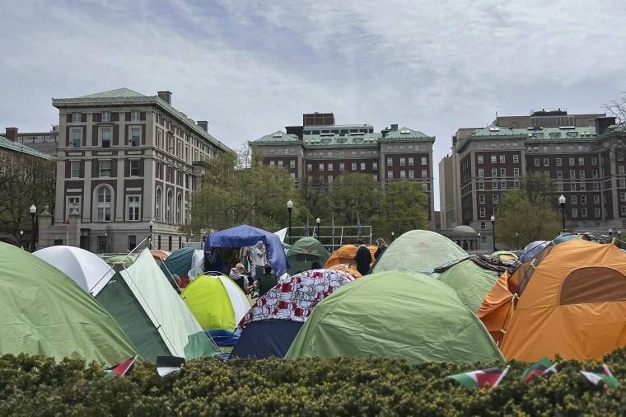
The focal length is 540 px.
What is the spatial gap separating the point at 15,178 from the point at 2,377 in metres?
63.4

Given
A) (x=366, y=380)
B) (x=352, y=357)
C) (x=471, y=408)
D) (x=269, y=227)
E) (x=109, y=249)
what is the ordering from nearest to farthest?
(x=471, y=408)
(x=366, y=380)
(x=352, y=357)
(x=269, y=227)
(x=109, y=249)

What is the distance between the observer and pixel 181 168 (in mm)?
74312

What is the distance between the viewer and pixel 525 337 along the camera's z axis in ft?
27.3

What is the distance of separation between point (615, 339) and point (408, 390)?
5.13 metres

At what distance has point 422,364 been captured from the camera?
16.3 ft

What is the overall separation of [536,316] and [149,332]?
6.22 metres

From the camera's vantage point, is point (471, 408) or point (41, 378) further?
point (41, 378)

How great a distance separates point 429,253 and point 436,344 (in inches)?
402

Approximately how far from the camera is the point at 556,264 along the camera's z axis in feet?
27.7

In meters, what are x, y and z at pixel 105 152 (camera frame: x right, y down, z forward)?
(-25.06, -6.72, 65.56)

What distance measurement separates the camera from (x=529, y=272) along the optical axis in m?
8.79

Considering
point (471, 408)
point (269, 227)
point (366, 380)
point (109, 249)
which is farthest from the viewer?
point (109, 249)

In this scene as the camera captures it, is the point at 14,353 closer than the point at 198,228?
Yes

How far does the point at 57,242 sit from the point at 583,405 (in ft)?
193

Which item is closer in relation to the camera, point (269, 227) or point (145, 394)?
point (145, 394)

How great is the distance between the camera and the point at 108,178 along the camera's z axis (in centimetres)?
6562

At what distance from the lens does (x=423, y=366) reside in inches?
194

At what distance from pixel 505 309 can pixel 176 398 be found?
666cm

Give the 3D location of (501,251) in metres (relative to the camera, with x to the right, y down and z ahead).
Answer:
(7.17, 1.65, 20.64)

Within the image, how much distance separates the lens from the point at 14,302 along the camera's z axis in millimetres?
6531

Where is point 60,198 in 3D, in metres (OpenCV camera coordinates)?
(-30.27, -1.23, 65.00)

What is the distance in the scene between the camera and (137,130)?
6494 cm
